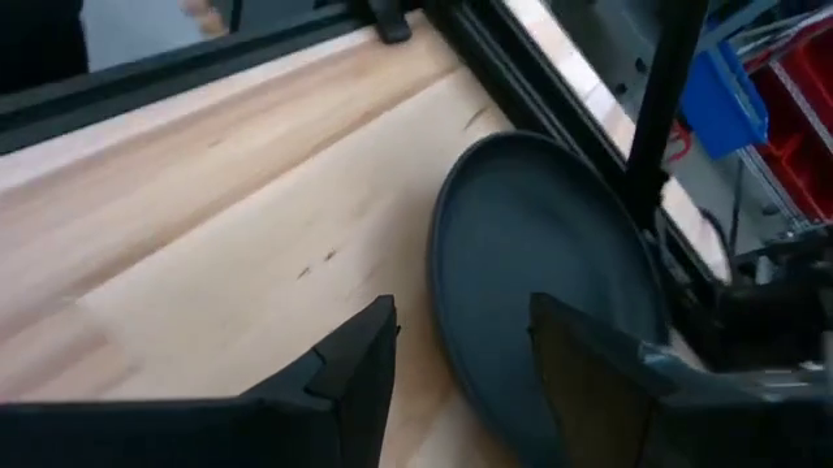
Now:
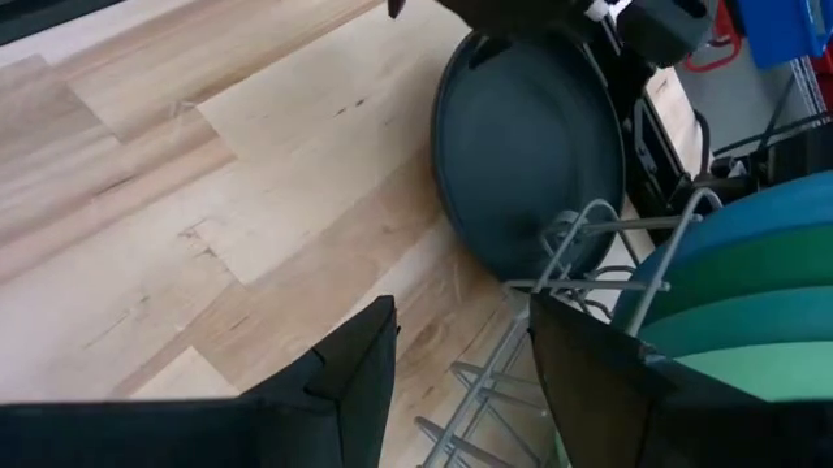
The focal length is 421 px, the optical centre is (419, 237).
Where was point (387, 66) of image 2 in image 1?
[361, 206]
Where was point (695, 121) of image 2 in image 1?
[703, 218]
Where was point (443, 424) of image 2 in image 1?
out of view
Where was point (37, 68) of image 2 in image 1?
out of view
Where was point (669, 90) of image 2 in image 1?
[671, 189]
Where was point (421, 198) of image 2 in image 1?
[423, 372]
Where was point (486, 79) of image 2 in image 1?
[483, 206]
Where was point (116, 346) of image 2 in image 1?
out of view
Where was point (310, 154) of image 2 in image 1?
[261, 338]
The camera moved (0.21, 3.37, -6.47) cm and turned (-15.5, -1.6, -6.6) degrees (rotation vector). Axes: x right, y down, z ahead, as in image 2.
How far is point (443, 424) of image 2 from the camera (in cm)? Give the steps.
Match in image 1: out of view, so can't triangulate
Depth ~ 26.4 cm
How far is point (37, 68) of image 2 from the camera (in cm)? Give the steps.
Match in image 1: out of view, so can't triangulate
Depth ~ 17.1 cm
